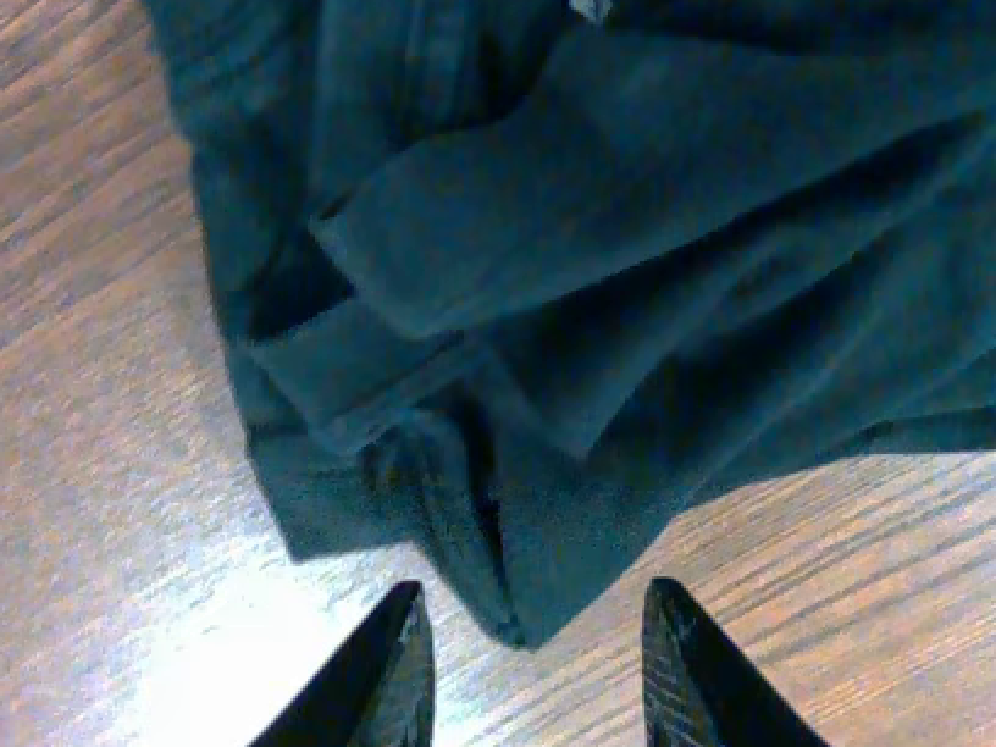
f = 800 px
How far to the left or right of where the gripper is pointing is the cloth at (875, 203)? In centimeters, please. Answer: Probably 5.5 cm right.
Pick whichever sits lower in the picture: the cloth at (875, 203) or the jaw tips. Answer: In the picture, the jaw tips appear lower than the cloth at (875, 203).
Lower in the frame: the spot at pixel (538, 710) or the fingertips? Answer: The spot at pixel (538, 710) is lower in the frame.
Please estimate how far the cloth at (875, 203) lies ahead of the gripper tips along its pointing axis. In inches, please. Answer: The cloth at (875, 203): 2.2 in.
